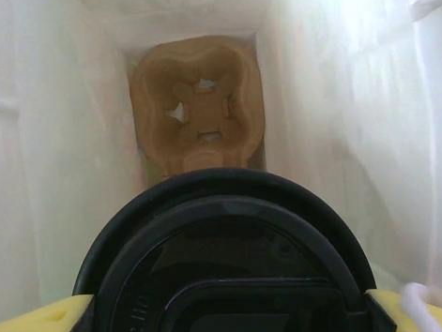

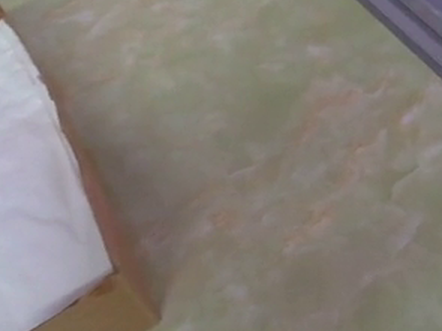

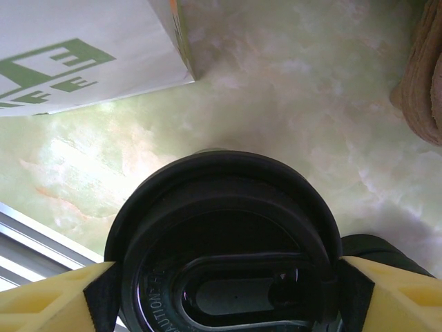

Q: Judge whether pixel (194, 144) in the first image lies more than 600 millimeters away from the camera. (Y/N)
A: N
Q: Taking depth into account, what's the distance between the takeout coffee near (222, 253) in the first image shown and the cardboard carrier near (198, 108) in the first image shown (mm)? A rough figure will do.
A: 229 millimeters
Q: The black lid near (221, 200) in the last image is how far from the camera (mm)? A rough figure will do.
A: 81 millimeters
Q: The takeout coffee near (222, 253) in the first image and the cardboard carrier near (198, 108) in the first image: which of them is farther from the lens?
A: the cardboard carrier
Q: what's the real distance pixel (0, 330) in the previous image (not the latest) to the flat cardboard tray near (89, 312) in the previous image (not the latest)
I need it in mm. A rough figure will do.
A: 55 millimeters
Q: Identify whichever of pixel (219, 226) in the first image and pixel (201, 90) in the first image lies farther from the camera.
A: pixel (201, 90) in the first image
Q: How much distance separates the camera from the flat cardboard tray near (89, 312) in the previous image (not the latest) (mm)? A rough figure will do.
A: 229 millimeters
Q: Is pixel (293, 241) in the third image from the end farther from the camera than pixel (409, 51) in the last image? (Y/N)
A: N
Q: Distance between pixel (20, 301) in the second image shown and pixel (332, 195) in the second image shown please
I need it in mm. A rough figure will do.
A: 155 millimeters
